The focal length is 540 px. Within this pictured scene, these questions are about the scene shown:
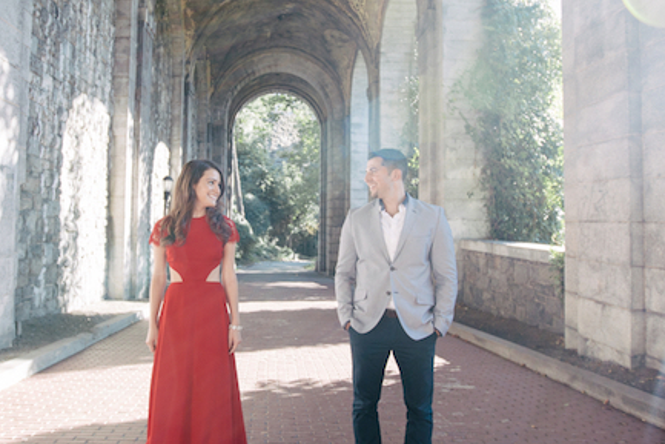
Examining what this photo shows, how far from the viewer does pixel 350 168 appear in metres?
19.5

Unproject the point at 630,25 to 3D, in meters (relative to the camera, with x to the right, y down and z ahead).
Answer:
(2.58, -1.72, 5.01)

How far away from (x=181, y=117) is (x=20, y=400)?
38.8 feet

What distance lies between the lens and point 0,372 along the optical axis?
4.18 m

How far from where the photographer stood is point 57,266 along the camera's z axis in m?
7.25

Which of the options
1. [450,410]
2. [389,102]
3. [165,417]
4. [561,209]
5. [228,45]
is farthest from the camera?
[228,45]

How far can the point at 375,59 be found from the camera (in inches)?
618

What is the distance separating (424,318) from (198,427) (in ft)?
3.62

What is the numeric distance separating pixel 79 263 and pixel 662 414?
758 centimetres

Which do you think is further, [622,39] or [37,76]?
[37,76]

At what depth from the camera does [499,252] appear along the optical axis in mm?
7961

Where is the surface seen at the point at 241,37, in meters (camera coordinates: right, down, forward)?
(-3.31, -6.65, 19.20)

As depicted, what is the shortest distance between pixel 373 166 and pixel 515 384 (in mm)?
3087

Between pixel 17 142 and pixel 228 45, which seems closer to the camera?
pixel 17 142

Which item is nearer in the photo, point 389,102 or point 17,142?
point 17,142

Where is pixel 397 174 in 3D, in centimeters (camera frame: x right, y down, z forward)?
(30, -23, 263)

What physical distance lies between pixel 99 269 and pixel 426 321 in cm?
810

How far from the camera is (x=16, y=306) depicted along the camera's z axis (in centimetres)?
609

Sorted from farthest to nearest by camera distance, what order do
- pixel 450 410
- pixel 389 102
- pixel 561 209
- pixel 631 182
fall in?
1. pixel 389 102
2. pixel 561 209
3. pixel 631 182
4. pixel 450 410

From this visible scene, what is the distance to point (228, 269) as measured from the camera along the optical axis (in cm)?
255

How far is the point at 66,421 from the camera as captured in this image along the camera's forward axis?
3.51 meters

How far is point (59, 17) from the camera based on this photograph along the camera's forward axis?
7055mm

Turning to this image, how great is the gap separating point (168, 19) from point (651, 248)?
13032 mm
